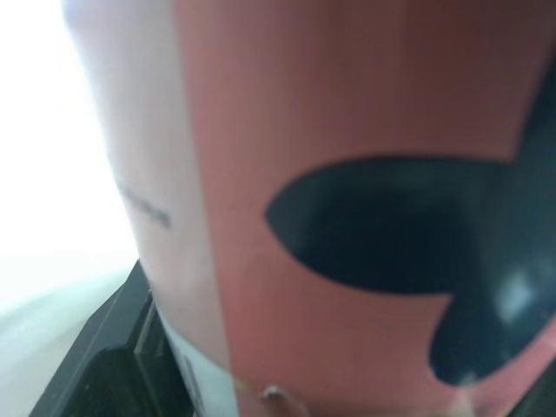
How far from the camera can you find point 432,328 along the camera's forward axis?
0.225 feet

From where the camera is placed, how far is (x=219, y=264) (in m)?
0.07

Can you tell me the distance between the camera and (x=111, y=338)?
62 millimetres

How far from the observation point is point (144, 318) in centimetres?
6.8

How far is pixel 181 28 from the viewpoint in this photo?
54 mm

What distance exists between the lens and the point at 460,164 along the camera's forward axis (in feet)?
0.18

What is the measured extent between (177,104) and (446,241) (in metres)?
0.05

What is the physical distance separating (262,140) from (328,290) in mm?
31

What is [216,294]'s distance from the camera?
7.1cm

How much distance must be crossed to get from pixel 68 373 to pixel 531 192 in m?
0.09

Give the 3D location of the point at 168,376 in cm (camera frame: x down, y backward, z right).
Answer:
(3.3, -6.7, -2.2)

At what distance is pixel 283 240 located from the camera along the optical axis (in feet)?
0.21

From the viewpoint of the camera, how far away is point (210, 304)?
71mm

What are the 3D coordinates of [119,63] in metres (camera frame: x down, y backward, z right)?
(-0.027, -0.063, -0.030)

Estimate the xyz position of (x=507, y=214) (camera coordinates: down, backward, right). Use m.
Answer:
(0.001, -0.060, 0.041)

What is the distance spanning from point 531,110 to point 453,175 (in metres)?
0.02

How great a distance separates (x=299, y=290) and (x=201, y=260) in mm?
21
